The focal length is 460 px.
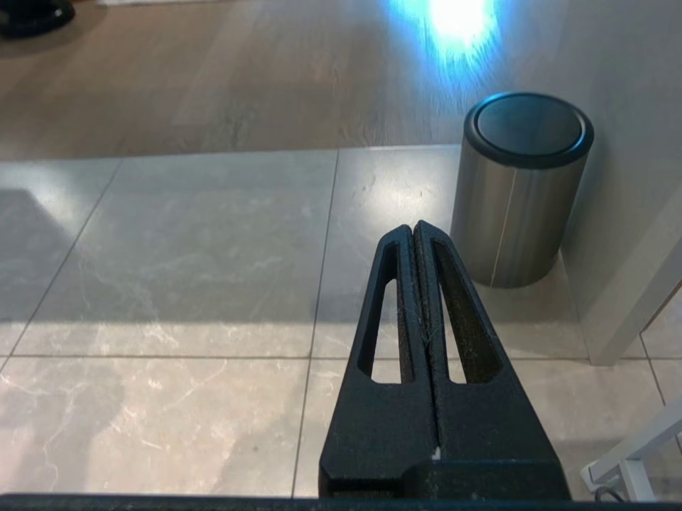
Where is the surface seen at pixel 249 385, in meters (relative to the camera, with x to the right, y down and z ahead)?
(-0.160, 0.228, 0.812)

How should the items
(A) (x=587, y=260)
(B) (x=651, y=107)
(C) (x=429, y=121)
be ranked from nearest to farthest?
(B) (x=651, y=107) < (A) (x=587, y=260) < (C) (x=429, y=121)

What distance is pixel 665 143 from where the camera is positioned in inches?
20.40

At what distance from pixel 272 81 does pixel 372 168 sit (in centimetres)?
50.6

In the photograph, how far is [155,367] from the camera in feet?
2.813

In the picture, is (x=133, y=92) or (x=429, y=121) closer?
(x=429, y=121)

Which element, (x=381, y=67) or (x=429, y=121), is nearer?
(x=429, y=121)

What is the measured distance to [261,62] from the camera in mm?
1475

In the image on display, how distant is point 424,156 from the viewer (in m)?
1.122

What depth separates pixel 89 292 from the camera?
98.2cm

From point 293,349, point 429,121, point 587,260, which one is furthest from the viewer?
point 429,121

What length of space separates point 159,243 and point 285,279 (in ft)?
1.029

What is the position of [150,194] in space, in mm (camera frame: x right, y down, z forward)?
(-461, -146, 1145)

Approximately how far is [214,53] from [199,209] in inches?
28.04

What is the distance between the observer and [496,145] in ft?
2.273

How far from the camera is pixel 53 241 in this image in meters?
1.087

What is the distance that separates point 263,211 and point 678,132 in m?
0.804

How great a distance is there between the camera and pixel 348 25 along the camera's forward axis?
5.138 feet

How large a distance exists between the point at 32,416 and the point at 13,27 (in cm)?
156.7

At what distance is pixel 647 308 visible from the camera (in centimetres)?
60.4

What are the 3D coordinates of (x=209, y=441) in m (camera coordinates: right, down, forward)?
(-0.214, 0.305, 0.761)

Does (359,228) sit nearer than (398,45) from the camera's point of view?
Yes

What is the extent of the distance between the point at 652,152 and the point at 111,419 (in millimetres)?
921
